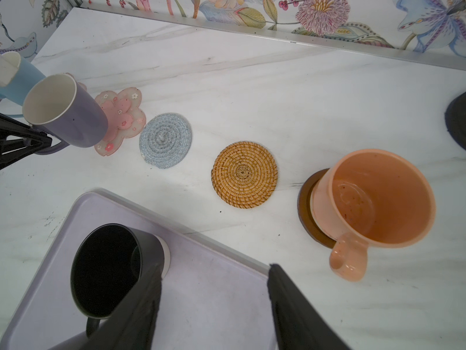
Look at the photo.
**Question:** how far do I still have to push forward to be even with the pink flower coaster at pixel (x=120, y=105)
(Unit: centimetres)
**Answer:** ~37.6 cm.

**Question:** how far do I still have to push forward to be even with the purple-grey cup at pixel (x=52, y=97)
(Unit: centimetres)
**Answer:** ~27.6 cm.

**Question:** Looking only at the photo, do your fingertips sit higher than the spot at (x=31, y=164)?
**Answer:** No.

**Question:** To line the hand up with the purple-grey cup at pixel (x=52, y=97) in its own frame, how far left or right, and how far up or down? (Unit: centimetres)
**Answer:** Left 27.3 cm, then up 3.9 cm.

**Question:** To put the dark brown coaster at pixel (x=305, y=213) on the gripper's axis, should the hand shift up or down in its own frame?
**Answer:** Down.

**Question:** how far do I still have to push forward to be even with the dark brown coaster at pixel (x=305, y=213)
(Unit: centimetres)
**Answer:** ~16.4 cm.

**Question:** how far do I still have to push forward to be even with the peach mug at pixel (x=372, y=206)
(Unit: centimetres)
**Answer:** ~14.9 cm.

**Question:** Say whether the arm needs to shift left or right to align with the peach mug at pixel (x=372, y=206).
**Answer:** Right.

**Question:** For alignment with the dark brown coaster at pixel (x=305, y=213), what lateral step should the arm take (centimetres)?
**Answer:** Right 13.0 cm.

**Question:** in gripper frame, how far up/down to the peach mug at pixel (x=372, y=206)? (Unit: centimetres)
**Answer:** Down 7.0 cm.

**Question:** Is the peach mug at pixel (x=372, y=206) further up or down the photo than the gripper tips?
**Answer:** Up.

